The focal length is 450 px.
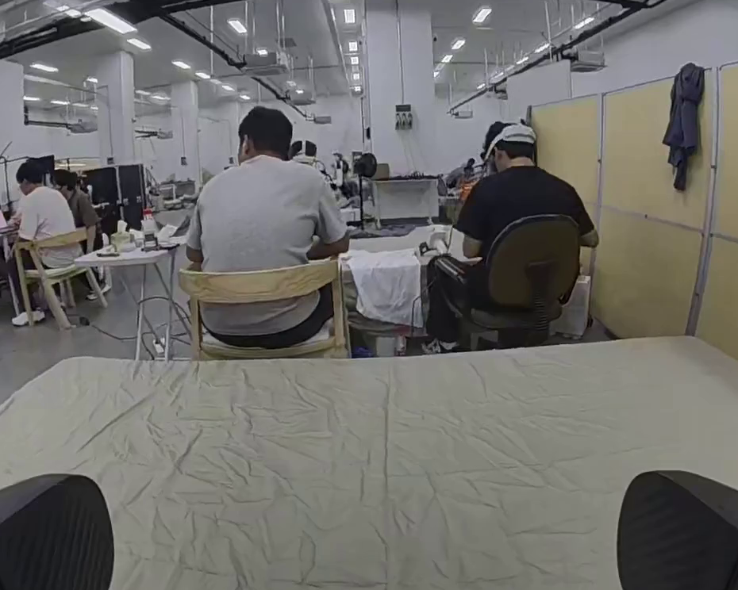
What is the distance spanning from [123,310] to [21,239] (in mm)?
987

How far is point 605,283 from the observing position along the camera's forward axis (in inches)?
91.61

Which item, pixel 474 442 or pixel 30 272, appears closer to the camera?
pixel 474 442

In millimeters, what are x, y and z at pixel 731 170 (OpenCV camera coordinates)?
(1353, -432, 1276)

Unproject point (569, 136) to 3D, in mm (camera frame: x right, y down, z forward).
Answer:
(1317, -1022, 2631)

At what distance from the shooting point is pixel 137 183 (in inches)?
250.31

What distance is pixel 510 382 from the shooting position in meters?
1.04

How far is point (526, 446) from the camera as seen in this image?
0.80 metres

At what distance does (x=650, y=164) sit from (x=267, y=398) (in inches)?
77.23

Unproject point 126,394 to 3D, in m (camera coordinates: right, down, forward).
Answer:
(-0.613, 0.262, 1.025)

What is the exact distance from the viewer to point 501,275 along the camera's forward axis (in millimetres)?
1638

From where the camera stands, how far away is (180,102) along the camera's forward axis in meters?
6.59

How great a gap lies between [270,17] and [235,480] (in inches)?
295.37

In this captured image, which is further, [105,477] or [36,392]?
[36,392]

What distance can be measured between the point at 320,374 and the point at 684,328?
153.7cm

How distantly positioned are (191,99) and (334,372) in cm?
705.4

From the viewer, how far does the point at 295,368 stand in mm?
1180

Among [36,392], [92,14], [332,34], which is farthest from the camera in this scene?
[332,34]

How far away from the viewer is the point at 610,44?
718.6 cm

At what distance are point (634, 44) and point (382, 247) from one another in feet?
24.87

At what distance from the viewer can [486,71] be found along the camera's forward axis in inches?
264.96

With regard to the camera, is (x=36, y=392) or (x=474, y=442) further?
(x=36, y=392)

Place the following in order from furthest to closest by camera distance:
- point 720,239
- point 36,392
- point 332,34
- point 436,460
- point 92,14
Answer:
point 332,34 > point 92,14 > point 720,239 > point 36,392 > point 436,460
